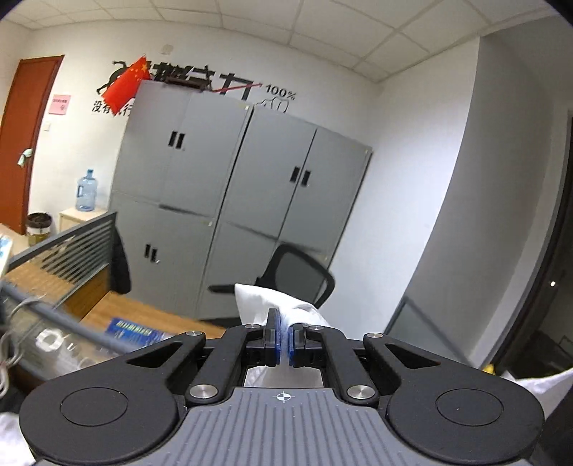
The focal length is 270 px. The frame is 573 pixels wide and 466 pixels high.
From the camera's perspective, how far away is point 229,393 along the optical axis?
0.186 feet

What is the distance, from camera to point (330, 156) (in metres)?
1.684

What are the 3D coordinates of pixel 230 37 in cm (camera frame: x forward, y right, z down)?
(183.8, -53.6, -184.1)

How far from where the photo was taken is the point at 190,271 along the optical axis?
1.648 meters

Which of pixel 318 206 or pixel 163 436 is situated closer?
pixel 163 436

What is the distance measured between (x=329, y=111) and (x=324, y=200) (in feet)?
2.986

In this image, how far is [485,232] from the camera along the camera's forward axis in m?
1.179

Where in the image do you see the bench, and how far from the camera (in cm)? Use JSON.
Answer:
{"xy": [118, 314], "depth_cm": 70.0}

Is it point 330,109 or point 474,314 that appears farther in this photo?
point 330,109

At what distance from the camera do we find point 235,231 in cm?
164.8

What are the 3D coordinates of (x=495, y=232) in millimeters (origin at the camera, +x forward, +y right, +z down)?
(1198, 1167, -60)

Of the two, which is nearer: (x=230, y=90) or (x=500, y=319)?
(x=500, y=319)

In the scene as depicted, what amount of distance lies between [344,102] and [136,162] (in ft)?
5.692

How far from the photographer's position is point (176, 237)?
1.573 meters

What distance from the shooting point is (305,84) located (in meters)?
2.016

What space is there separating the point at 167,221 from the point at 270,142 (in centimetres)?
80.1

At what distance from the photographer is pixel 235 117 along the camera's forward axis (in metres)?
1.467

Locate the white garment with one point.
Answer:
[267, 303]

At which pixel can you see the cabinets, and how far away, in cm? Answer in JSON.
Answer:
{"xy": [229, 201], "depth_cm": 159.8}

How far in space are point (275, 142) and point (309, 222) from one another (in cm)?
56.2
